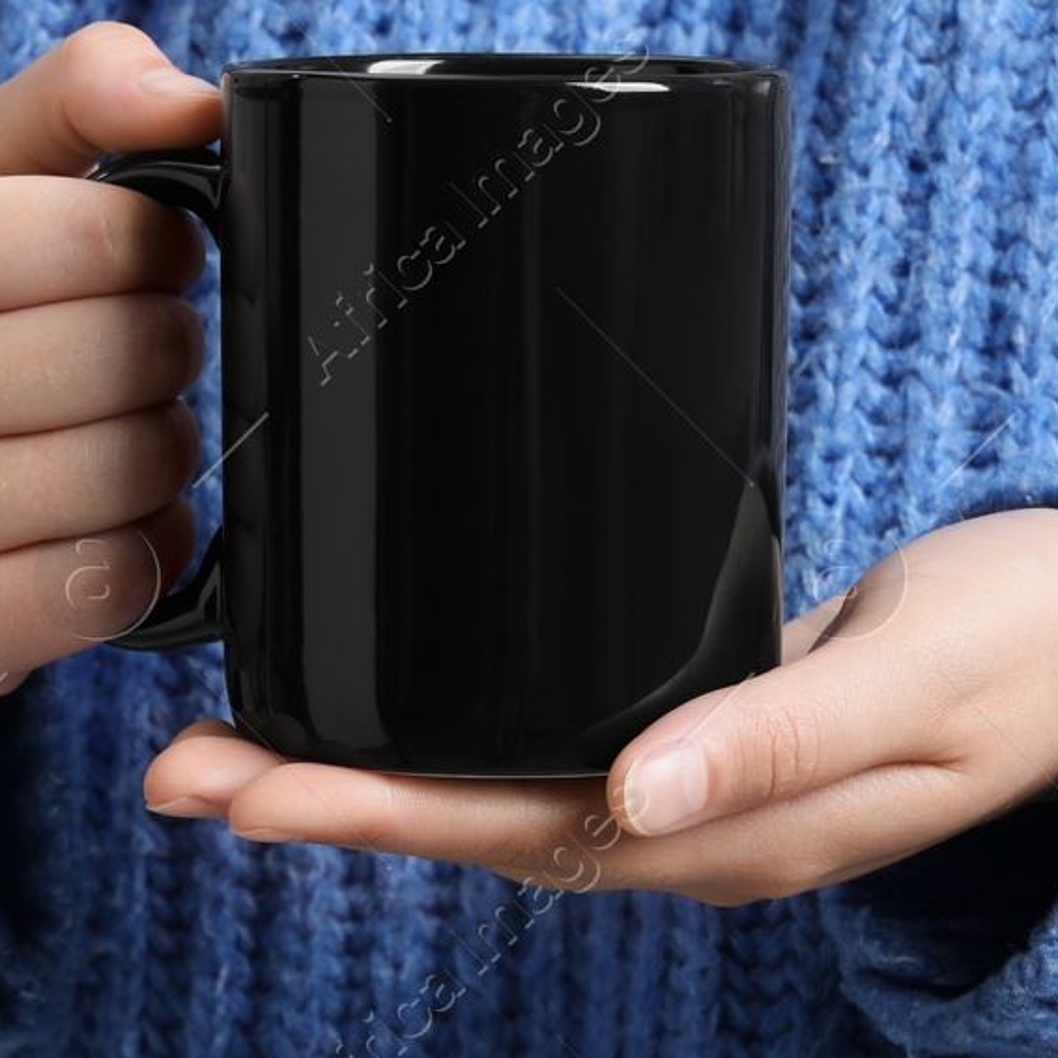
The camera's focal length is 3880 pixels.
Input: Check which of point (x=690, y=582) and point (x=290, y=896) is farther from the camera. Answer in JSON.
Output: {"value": "point (x=290, y=896)"}
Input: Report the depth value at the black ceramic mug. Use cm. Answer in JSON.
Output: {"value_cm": 52.1}
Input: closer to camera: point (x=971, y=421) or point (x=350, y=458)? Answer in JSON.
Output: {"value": "point (x=350, y=458)"}
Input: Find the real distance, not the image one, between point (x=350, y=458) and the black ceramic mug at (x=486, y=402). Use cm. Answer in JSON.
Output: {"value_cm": 2.1}
